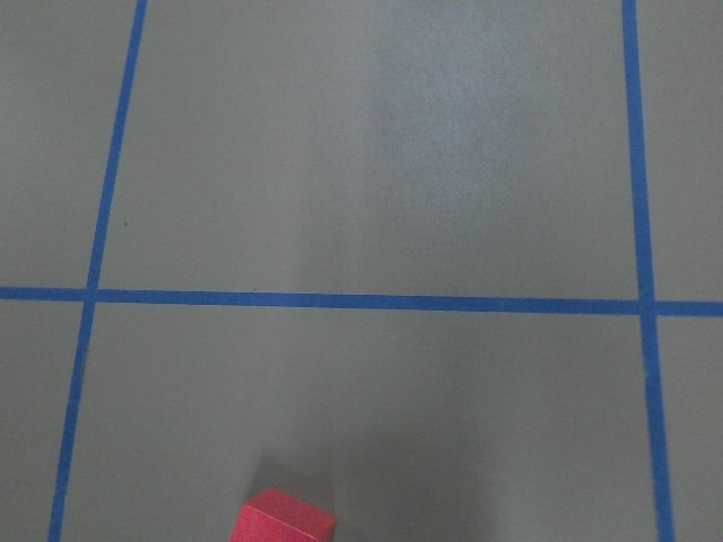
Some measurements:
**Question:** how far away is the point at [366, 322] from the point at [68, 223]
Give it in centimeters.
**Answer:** approximately 25.5 centimeters

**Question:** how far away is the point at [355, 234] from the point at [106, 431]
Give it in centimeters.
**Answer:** approximately 23.0 centimeters

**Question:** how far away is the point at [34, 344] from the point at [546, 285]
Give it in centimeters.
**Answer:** approximately 38.2 centimeters

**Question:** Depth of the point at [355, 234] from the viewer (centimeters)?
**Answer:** approximately 37.9 centimeters

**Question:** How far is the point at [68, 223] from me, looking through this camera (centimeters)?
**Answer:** approximately 41.7 centimeters

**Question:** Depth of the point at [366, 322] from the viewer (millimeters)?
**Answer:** approximately 365 millimeters

